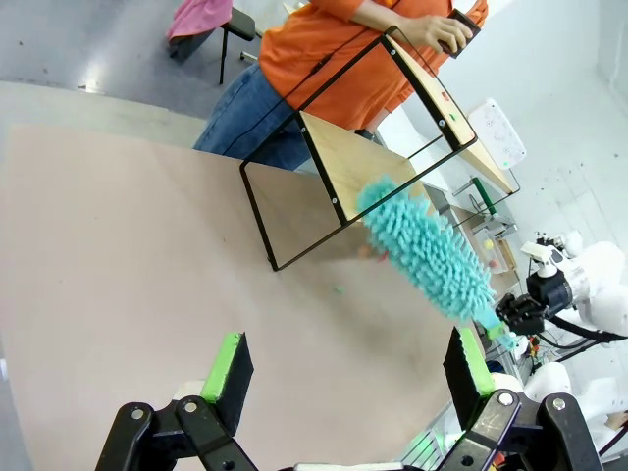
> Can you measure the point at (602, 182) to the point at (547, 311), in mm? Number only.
3423
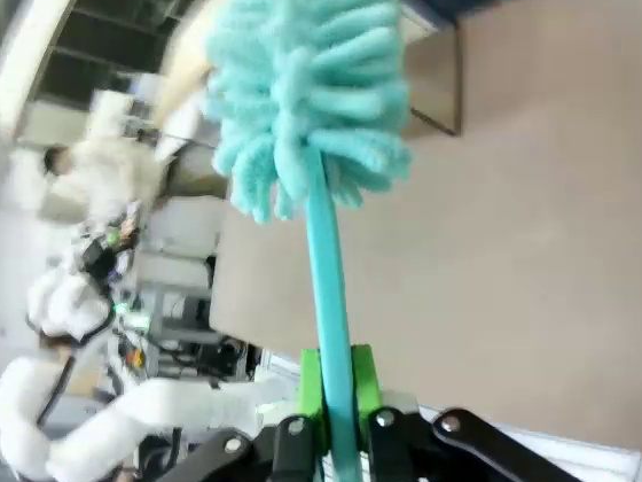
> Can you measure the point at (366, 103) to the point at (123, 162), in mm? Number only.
3001
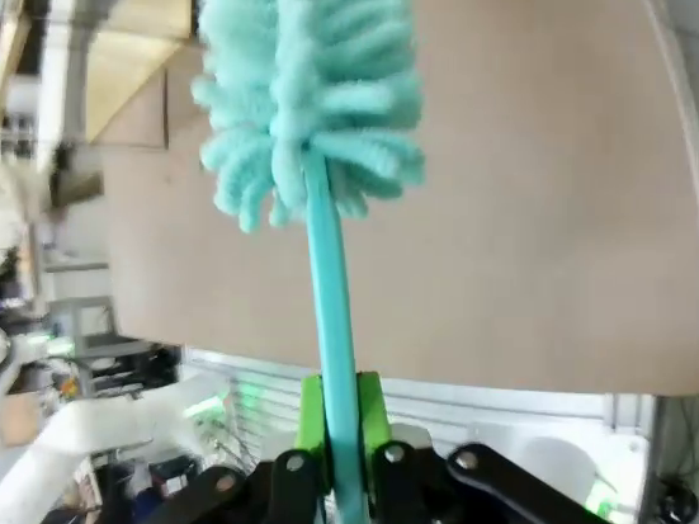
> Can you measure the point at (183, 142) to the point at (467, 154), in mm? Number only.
581
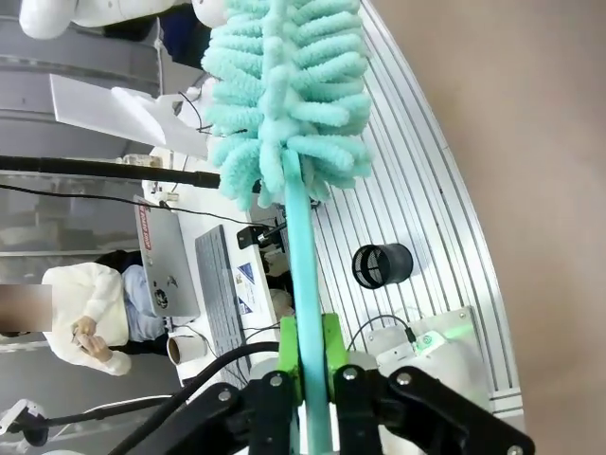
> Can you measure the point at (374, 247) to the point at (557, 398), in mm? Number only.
407
